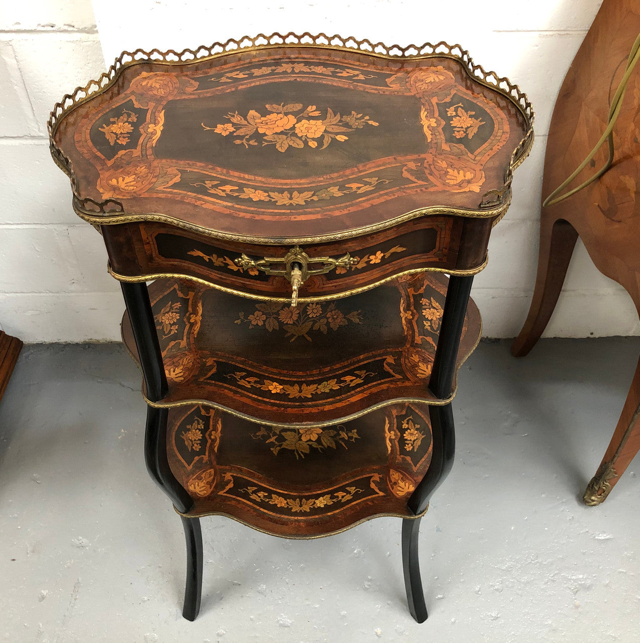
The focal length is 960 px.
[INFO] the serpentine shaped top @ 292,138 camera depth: 1.096 metres.
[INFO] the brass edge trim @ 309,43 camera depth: 1.287 metres.
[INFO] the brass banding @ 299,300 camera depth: 1.023 metres.
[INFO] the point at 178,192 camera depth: 1.025 metres.
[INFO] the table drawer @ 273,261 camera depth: 1.001 metres.
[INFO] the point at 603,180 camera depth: 1.391 metres.
